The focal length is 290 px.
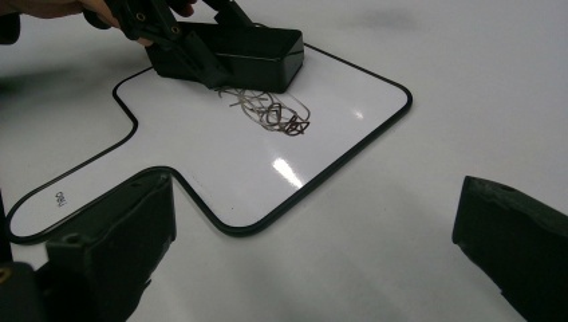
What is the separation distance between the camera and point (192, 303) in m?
0.13

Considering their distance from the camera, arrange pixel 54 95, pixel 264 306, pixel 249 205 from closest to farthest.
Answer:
pixel 264 306, pixel 249 205, pixel 54 95

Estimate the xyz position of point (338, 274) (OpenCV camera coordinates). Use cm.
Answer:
(2.5, 5.3, 13.5)

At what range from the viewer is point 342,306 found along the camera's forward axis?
126mm

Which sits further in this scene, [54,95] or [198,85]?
[54,95]

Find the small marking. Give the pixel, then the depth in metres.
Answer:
(59, 200), 0.179 metres

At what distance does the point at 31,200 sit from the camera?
7.16 inches

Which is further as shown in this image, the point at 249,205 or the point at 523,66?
the point at 523,66

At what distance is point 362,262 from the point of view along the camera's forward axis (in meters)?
0.14

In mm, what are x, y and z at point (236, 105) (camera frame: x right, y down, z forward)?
(-35, -42, 220)

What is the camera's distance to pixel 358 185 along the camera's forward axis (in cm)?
16.5

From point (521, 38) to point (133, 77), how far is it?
1.105 ft

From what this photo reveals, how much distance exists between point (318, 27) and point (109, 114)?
0.685 feet

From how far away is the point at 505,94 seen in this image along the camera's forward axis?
0.20m

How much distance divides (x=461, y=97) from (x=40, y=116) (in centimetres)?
33.8

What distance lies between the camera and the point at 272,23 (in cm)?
30.9

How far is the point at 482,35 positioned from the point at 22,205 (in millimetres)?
367

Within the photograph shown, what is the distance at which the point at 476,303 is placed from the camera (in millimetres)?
120

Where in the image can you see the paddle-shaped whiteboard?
(202,142)
